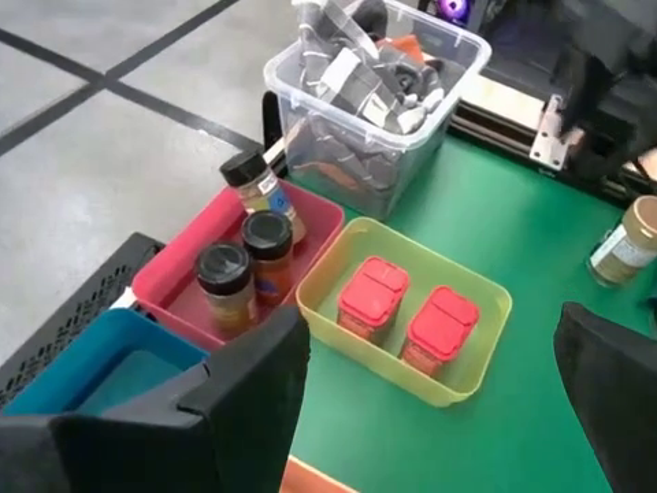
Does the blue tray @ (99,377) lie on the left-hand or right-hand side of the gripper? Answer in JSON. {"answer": "left"}
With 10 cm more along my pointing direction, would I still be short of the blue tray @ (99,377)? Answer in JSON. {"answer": true}
